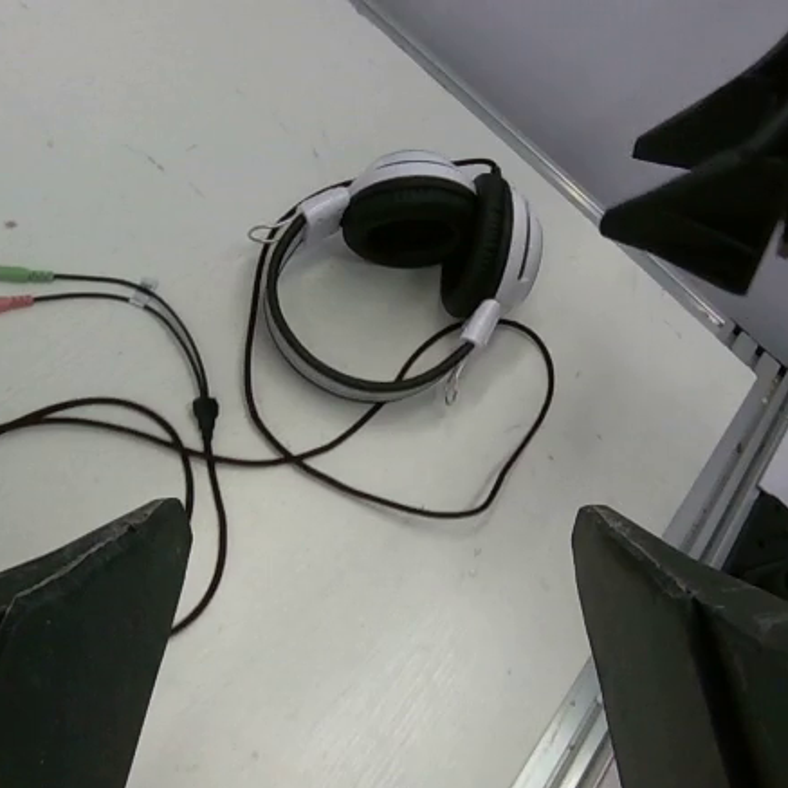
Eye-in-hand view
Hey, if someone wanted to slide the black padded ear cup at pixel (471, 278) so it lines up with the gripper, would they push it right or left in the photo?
left

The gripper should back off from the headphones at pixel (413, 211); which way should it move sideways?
left

